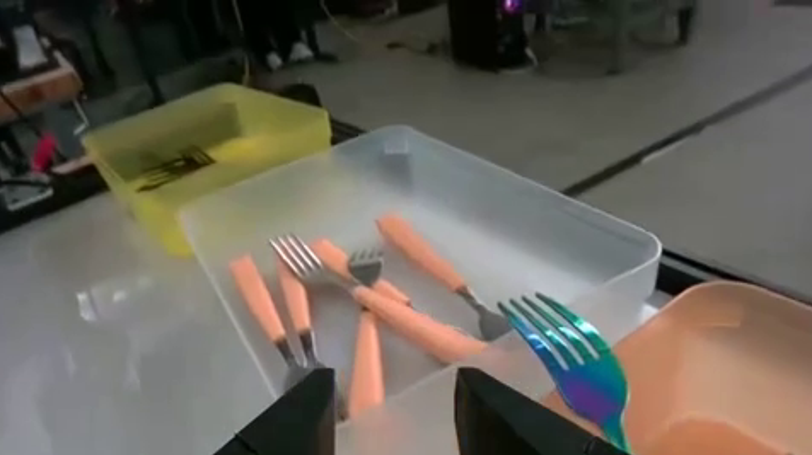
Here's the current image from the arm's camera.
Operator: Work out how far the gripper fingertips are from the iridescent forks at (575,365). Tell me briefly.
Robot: 112 mm from the fingertips.
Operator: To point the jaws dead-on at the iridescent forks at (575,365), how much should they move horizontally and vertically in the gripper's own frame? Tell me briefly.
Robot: Go 67 mm right and 34 mm down.
